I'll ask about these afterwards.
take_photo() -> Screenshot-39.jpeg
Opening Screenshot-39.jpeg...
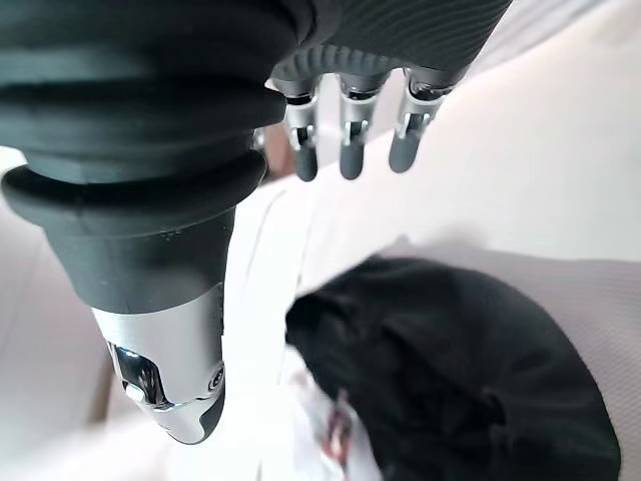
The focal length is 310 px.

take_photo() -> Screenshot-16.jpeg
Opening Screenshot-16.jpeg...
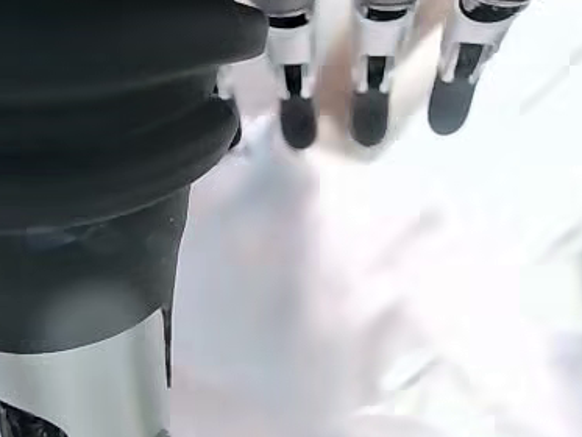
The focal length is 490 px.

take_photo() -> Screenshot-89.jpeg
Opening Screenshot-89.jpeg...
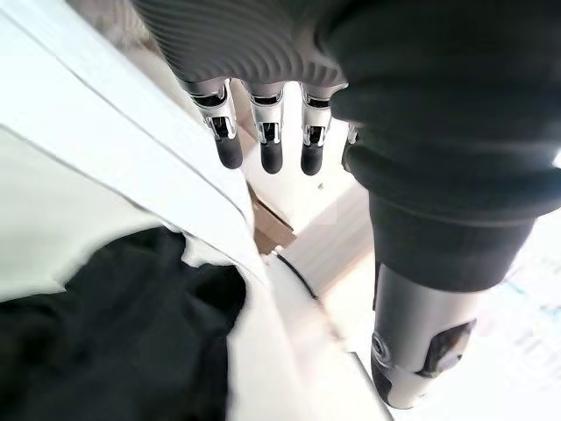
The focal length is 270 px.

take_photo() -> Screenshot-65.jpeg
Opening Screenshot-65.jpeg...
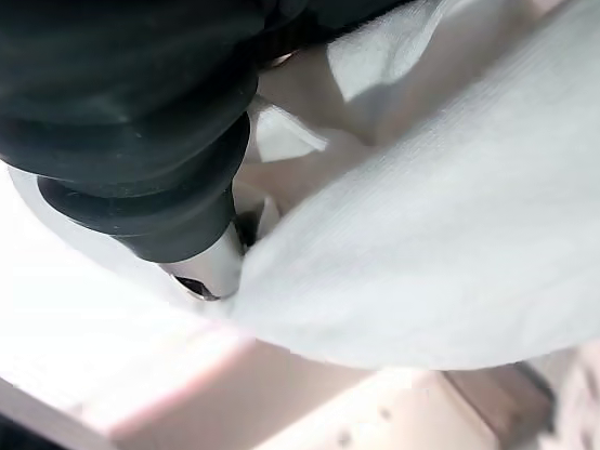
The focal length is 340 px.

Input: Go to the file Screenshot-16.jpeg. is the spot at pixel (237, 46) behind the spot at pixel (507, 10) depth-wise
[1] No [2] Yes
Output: 1
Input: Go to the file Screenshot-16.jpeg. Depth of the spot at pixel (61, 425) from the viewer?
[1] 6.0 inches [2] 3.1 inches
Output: 2
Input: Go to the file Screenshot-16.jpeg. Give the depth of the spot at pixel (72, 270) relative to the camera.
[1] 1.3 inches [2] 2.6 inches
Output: 2
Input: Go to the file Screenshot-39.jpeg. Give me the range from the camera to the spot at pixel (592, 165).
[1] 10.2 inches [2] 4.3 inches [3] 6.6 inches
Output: 1
